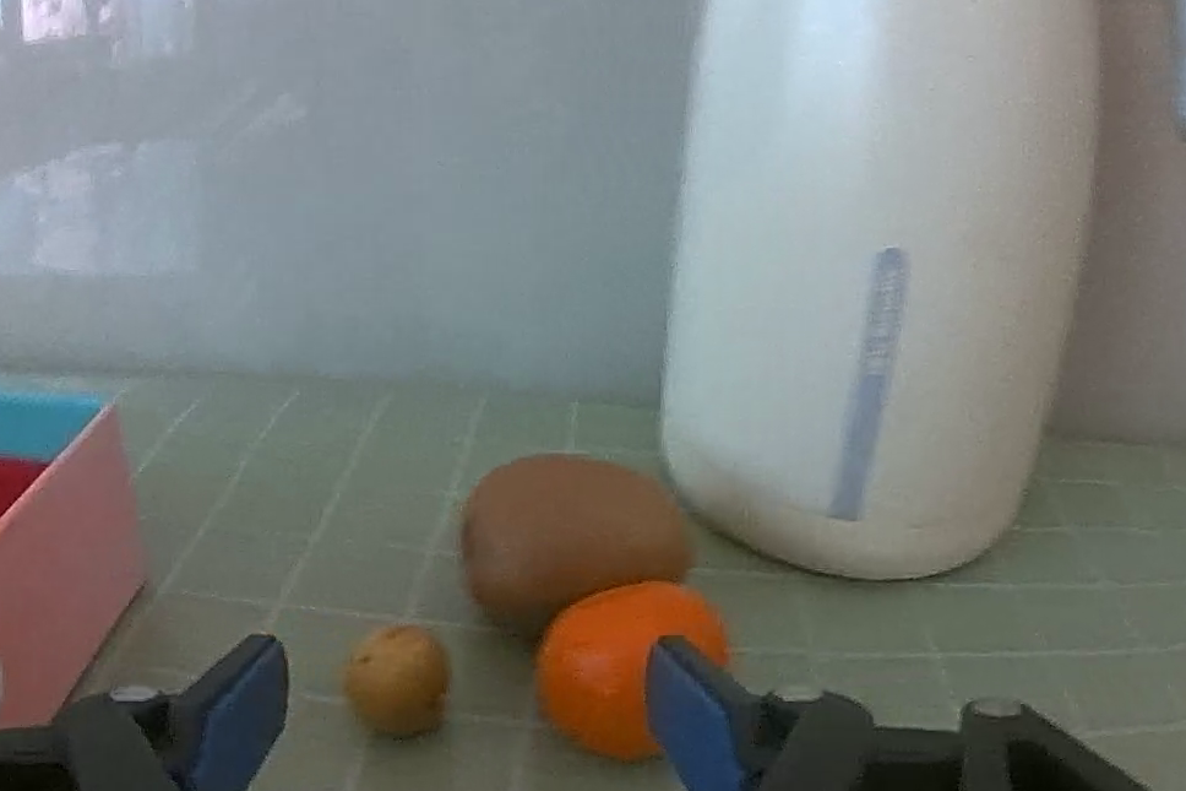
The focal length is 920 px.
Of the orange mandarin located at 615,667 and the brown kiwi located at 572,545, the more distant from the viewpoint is the brown kiwi.
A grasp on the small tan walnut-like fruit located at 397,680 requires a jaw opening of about 0.024 m.
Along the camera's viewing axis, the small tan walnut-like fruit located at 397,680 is 0.193 m out.
